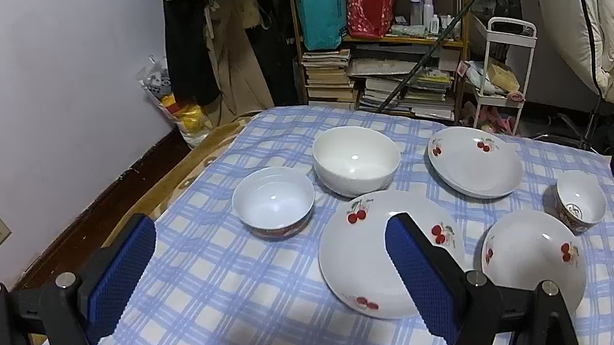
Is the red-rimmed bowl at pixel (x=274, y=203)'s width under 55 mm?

No.

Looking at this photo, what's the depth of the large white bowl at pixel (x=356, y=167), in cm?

It's 48.2 cm away.

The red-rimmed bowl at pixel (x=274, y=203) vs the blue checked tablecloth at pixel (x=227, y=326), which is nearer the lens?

The blue checked tablecloth sits closer.

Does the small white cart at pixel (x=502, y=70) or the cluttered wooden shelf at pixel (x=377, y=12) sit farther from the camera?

It would be the cluttered wooden shelf.

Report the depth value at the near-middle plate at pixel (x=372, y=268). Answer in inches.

13.0 in from the camera.

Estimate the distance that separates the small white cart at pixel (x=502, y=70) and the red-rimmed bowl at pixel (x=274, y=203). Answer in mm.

About 932 mm apart.

